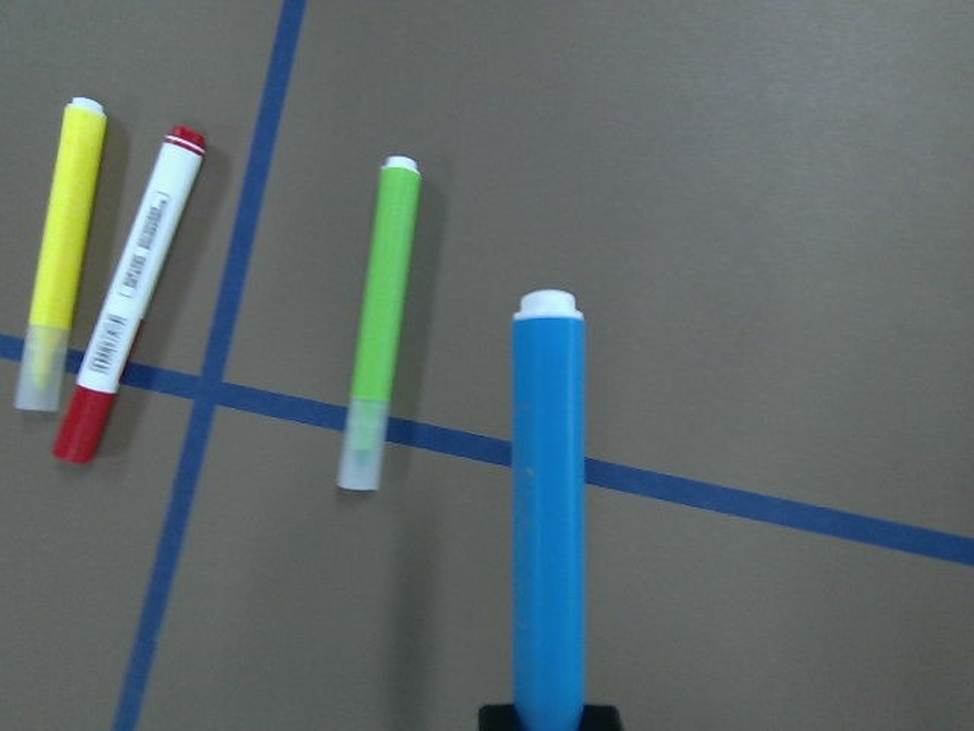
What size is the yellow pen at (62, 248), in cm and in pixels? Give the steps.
Actual size ~ 13.0 cm
Edge pixels: (35, 409), (88, 99)
Size in pixels = sqrt((88 - 35)**2 + (409 - 99)**2) = 314 px
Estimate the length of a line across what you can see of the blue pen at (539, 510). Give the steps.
Actual size ~ 1.3 cm
Edge pixels: (515, 510), (583, 510)
Size in pixels = 583 - 515 = 68 px
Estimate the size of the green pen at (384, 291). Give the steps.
Actual size ~ 13.0 cm
Edge pixels: (357, 489), (403, 157)
Size in pixels = sqrt((403 - 357)**2 + (489 - 157)**2) = 335 px
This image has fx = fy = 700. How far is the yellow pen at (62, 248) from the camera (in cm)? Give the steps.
Depth = focal length * actual size / size in pixels = 700 * 13.0 / 314 = 29.0 cm
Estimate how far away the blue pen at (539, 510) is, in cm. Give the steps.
Depth = focal length * actual size / size in pixels = 700 * 1.3 / 68 = 13.4 cm
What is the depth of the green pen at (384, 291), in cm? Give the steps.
Depth = focal length * actual size / size in pixels = 700 * 13.0 / 335 = 27.2 cm
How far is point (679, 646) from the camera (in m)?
0.265
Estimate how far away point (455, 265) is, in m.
0.283
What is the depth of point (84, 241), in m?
0.295
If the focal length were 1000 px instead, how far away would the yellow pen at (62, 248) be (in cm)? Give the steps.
Depth = focal length * actual size / size in pixels = 1000 * 13.0 / 314 = 41.4 cm
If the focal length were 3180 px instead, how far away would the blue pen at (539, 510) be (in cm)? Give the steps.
Depth = focal length * actual size / size in pixels = 3180 * 1.3 / 68 = 60.8 cm
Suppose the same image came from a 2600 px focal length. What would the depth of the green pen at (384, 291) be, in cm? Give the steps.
Depth = focal length * actual size / size in pixels = 2600 * 13.0 / 335 = 100.9 cm
